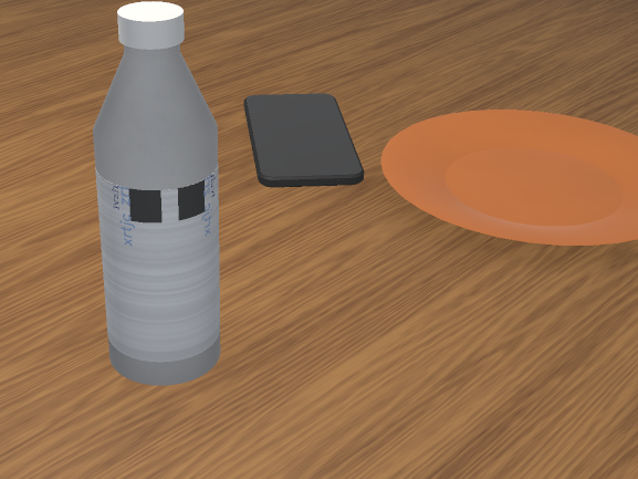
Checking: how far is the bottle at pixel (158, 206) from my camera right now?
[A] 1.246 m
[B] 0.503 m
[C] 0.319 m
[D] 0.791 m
B
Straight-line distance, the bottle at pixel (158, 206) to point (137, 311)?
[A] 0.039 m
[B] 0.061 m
B
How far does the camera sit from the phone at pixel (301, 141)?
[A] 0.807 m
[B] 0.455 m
A
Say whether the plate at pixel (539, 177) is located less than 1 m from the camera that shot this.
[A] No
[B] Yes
B
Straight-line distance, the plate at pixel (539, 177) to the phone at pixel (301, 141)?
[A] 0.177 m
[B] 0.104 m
A
